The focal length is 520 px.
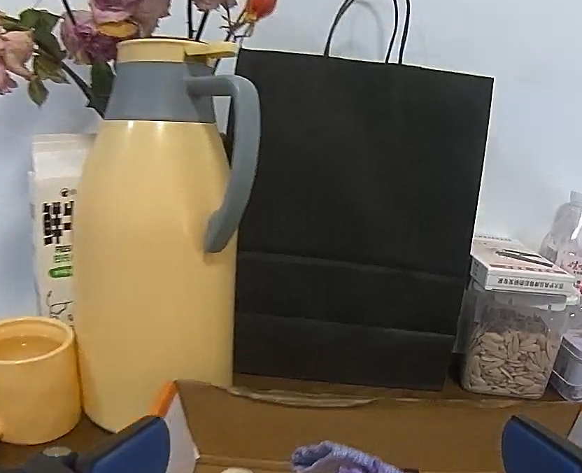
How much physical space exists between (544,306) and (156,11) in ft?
1.50

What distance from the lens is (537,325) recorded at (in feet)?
1.64

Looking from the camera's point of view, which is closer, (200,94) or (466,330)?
(200,94)

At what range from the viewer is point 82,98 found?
617mm

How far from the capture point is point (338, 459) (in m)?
0.23

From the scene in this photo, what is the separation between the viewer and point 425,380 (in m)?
0.53

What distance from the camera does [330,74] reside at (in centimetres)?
49.8

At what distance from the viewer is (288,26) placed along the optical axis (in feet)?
1.92

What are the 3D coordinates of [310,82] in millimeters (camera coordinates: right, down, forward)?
(18, -152, 502)

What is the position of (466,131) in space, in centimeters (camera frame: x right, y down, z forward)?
(16.7, -10.4, 48.0)

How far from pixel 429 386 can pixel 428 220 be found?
0.18m

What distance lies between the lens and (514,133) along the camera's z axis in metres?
0.59

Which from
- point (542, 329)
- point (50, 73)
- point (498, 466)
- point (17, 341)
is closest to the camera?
point (498, 466)

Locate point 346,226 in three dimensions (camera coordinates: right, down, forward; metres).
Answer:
(0.055, -0.010, 0.516)

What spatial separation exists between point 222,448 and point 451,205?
1.019 ft

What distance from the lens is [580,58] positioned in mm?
563

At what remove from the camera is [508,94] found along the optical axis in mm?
582

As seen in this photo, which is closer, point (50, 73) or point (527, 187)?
point (50, 73)

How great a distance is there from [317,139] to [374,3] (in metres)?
0.21

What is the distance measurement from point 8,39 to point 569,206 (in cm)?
63.8

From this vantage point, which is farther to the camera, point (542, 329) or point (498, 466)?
point (542, 329)

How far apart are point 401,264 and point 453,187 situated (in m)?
0.09

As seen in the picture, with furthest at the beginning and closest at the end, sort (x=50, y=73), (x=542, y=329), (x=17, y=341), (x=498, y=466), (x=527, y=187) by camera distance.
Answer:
(x=527, y=187) > (x=542, y=329) > (x=50, y=73) > (x=17, y=341) > (x=498, y=466)
